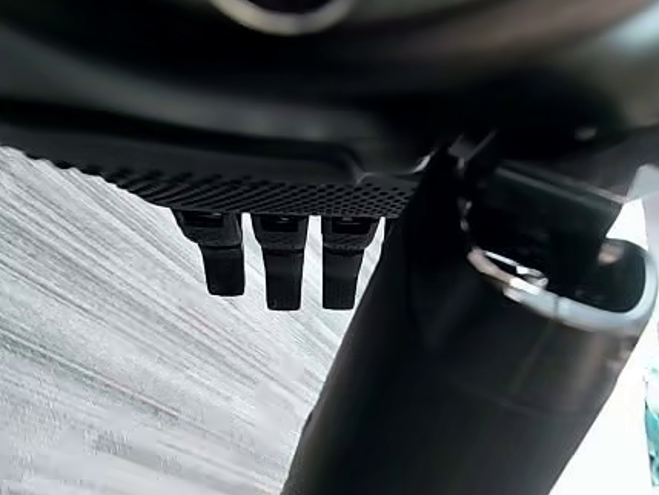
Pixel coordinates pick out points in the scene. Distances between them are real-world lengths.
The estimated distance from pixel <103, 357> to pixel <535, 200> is 0.630m.
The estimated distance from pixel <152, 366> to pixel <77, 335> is 0.111m.
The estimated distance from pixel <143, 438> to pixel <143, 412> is 0.036m.
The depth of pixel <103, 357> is 0.585m.
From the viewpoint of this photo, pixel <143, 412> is 0.616m away.
